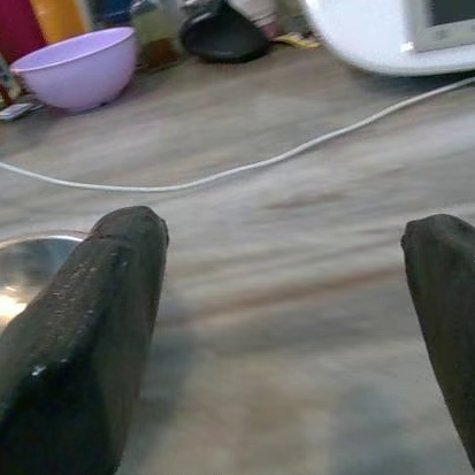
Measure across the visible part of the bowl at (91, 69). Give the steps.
Actual size ≈ 11.9 cm
Edges: (30, 90), (134, 55)
Size in the image = √((134 − 30)² + (90 − 55)²) = 110 px
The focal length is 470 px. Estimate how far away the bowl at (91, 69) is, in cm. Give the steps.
Distance = focal length × actual size ÷ size in the image = 470 × 11.9 ÷ 110 = 50.8 cm
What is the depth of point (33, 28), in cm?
60.9
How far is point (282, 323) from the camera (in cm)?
19.6
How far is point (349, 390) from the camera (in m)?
0.16
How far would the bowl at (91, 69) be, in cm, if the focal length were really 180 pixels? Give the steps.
Distance = focal length × actual size ÷ size in the image = 180 × 11.9 ÷ 110 = 19.5 cm
